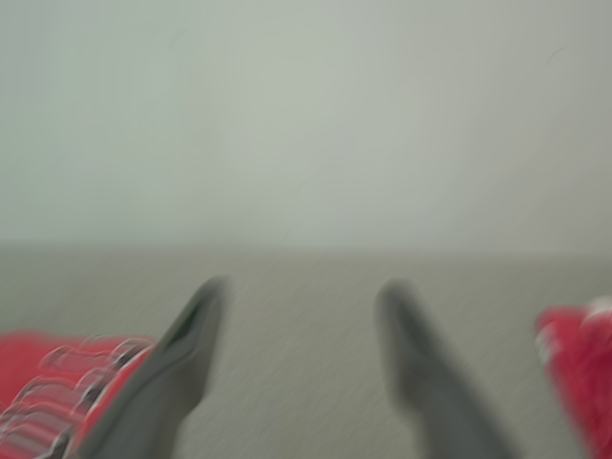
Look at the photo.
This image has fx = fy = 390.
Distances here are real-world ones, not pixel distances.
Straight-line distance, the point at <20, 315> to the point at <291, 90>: 19.0 in.
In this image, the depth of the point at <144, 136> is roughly 28.1 in.
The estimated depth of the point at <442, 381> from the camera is 2.9 in.
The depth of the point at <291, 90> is 25.4 in.
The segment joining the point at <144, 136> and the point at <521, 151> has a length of 24.9 in.
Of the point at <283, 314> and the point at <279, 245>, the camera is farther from the point at <279, 245>.
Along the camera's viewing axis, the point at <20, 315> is 14.6 in out.
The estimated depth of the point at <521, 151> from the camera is 24.8 in.
